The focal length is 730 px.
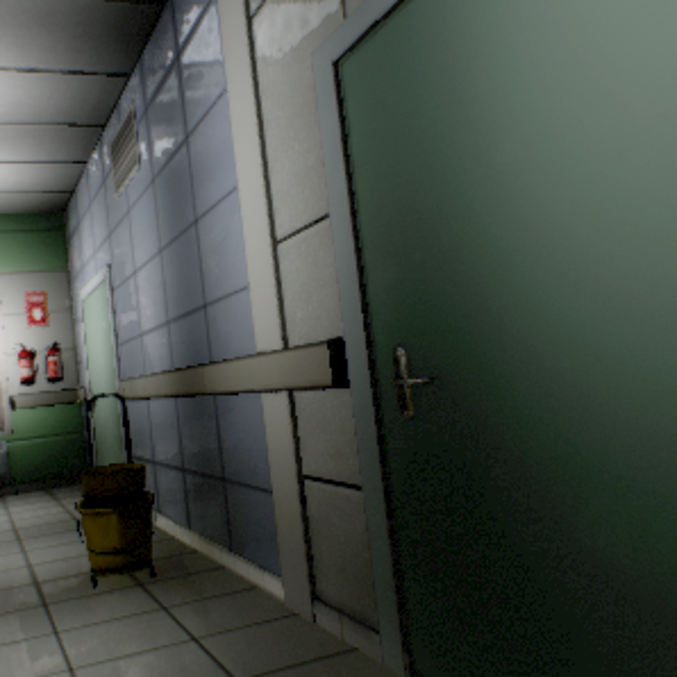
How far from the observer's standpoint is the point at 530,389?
185cm

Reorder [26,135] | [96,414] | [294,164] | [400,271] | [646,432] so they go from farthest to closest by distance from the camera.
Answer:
[96,414] > [26,135] > [294,164] > [400,271] > [646,432]

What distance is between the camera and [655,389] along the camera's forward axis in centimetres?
155

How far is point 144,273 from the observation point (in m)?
5.22

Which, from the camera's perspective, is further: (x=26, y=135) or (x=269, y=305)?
(x=26, y=135)

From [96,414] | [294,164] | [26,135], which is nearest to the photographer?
[294,164]

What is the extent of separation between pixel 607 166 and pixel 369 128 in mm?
967

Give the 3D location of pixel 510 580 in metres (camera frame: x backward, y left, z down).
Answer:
(-1.98, -0.43, 0.63)

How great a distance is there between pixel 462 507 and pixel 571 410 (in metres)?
0.53

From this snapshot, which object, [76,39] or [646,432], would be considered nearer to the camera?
[646,432]

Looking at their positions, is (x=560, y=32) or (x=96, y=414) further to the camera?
(x=96, y=414)

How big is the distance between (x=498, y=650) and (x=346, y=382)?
99 cm

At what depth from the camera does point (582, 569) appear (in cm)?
176

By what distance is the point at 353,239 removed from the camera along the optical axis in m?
2.51

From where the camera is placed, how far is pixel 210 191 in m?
3.81

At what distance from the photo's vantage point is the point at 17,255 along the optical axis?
8262 mm

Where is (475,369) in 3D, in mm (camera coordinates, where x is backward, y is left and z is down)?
(-2025, -358, 81)

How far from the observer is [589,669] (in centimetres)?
177

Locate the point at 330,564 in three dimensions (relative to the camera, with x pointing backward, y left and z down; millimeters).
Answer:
(-2926, 48, 898)

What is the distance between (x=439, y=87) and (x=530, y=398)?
885 mm

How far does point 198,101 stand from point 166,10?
81 centimetres

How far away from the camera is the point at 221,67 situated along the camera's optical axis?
11.5 feet

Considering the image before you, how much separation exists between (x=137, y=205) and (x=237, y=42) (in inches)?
89.9
